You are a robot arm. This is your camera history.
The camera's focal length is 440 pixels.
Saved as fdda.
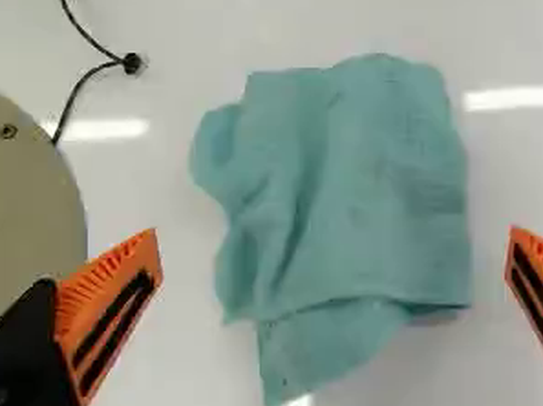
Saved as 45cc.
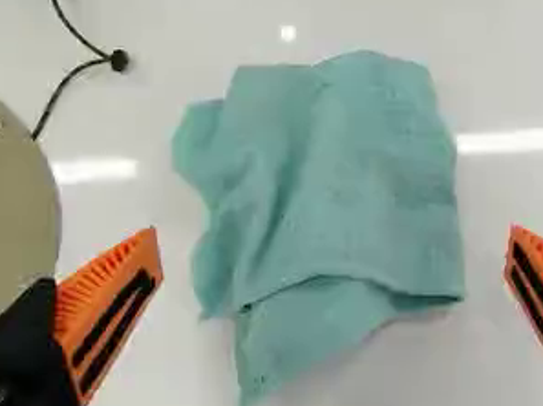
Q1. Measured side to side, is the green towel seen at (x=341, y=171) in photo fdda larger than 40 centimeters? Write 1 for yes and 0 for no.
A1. 0

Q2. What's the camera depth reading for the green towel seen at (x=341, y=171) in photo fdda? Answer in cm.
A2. Depth: 27.8 centimeters.

